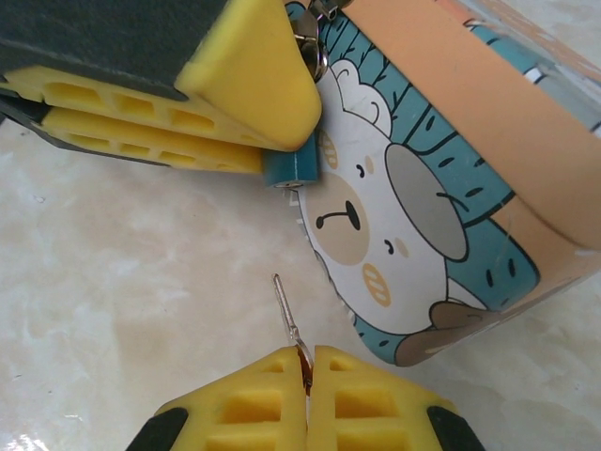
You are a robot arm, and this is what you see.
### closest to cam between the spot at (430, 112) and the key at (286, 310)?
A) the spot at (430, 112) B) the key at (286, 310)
A)

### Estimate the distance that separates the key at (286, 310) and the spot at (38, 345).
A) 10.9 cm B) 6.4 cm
A)

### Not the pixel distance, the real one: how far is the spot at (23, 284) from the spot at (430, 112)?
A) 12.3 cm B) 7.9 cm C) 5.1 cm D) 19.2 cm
D)

